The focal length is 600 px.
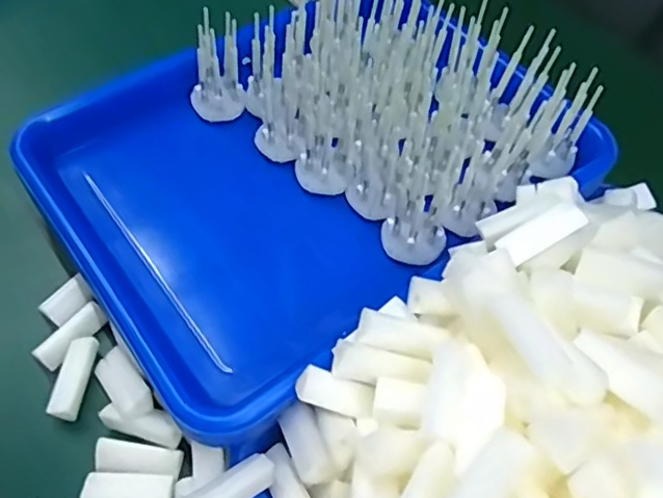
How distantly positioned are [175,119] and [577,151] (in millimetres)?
277

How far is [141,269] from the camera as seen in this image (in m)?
0.355

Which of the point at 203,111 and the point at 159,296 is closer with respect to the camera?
the point at 159,296

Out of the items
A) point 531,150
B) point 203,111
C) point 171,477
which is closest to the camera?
point 171,477

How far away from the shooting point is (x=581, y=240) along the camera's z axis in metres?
0.335

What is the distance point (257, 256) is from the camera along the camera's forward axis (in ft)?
1.277

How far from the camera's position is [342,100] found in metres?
0.418

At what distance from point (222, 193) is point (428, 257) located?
5.78 inches

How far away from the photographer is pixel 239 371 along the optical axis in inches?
12.92

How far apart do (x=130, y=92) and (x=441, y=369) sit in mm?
282

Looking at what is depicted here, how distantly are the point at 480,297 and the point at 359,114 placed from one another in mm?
167

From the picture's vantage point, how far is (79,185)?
15.15 inches

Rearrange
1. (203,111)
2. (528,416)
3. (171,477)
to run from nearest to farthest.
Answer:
1. (528,416)
2. (171,477)
3. (203,111)

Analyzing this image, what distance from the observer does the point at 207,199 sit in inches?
15.99

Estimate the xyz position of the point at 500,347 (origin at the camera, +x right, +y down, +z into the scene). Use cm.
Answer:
(7.8, 4.6, 28.5)

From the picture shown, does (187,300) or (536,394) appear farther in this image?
(187,300)

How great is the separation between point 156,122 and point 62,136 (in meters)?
0.064

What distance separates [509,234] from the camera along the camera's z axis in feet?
1.080

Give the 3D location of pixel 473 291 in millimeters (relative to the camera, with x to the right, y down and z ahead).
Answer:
(68, 21, 296)

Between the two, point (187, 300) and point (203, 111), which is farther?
point (203, 111)

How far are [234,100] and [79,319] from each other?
0.602ft

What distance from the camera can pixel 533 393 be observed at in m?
0.256

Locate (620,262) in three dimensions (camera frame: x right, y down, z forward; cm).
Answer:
(15.6, 0.7, 33.6)
